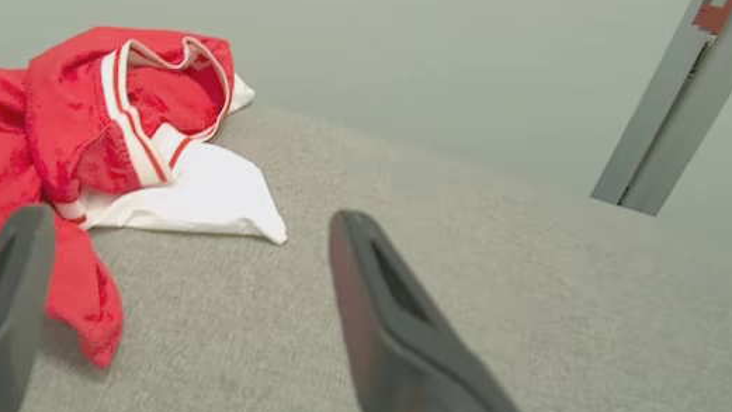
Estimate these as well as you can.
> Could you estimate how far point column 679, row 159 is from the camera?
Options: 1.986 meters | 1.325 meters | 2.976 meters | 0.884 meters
0.884 meters
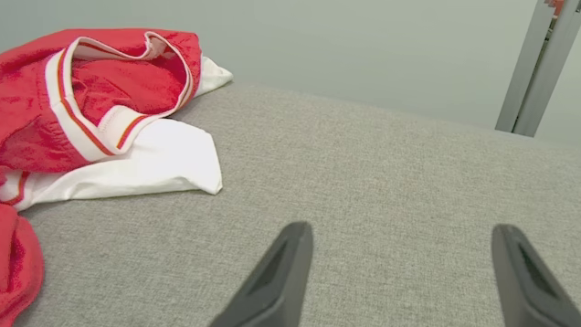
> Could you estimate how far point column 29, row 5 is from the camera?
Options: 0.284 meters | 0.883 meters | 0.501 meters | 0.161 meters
0.883 meters
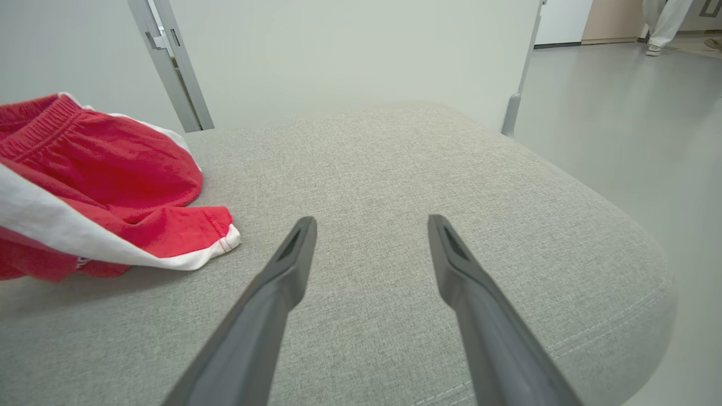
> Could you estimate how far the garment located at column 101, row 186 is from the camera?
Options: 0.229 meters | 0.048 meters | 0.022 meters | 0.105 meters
0.229 meters
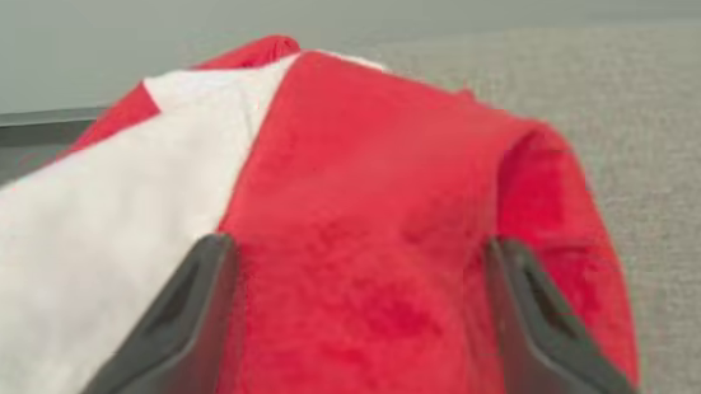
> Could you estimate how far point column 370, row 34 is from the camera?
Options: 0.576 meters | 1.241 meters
0.576 meters
